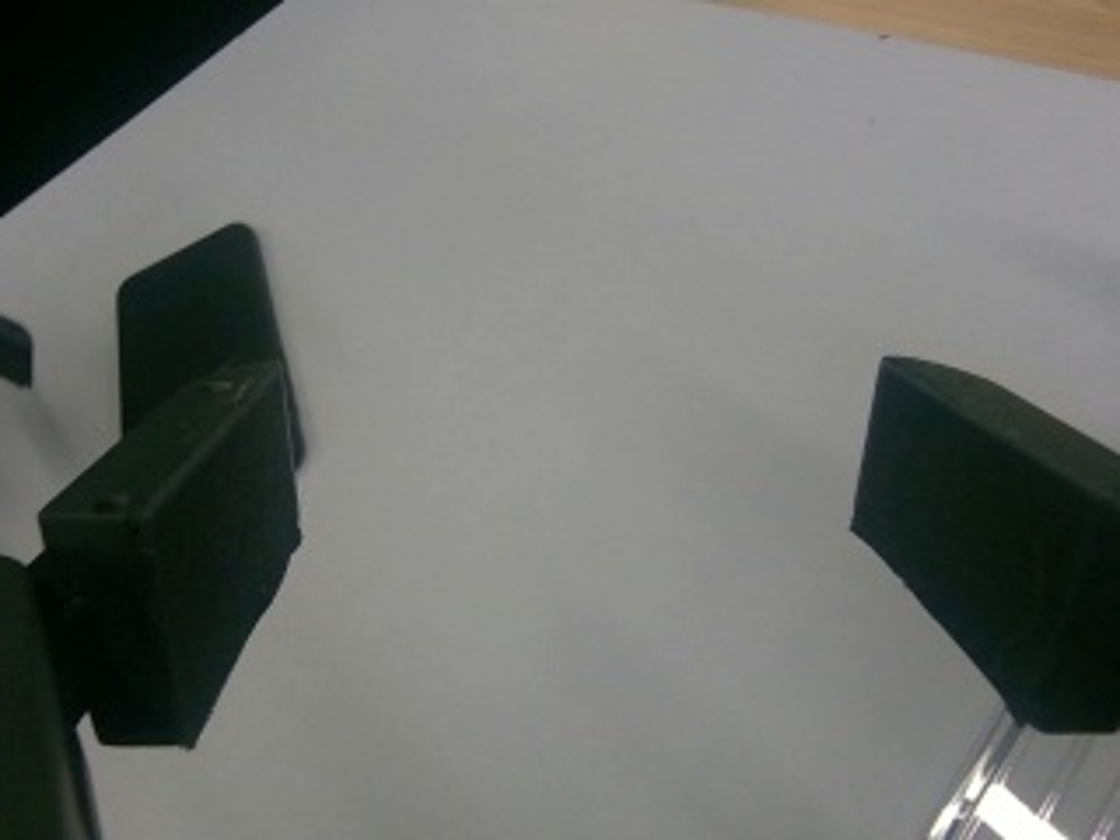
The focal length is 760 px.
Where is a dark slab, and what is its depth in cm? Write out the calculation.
Pixel: (194, 323)
Endpoints: (119, 354), (266, 288)
Size in pixels = sqrt((266 - 119)^2 + (354 - 288)^2) = 161 px
Real size ≈ 7.6 cm
Distance = focal length * real size / size in pixels = 760 * 7.6 / 161 = 35.9 cm
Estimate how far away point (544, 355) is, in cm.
29.0
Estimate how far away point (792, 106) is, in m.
0.32
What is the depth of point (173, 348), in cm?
34.0
